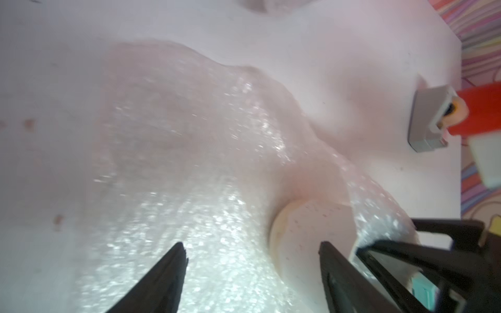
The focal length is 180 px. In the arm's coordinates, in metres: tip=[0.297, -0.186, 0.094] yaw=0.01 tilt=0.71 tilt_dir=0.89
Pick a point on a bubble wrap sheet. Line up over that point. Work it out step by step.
Bubble wrap sheet: at (209, 151)
Going straight down, the gripper lands at: (210, 216)
Offset right in the picture ~ -0.002 m
Offset up in the picture ~ 0.056 m
Picture right, in the arm's axes = (cos(yaw), sin(yaw)) = (cos(0.01), sin(0.01)) = (1.000, 0.010)
Picture up, in the arm's axes = (-sin(yaw), cos(yaw)) = (-0.010, 1.000)
Move = offset right * picture right + offset up * picture up = -0.002 * (1.000, 0.010) + 0.056 * (-0.010, 1.000) = (-0.003, 0.056) m
Goal = tip + move = (0.297, -0.186) + (-0.003, 0.056) = (0.294, -0.130) m
Distance to move = sqrt((-0.003)**2 + 0.056**2) = 0.056 m
Lined up before the move (within 0.02 m)? 0.056 >= 0.02, so no
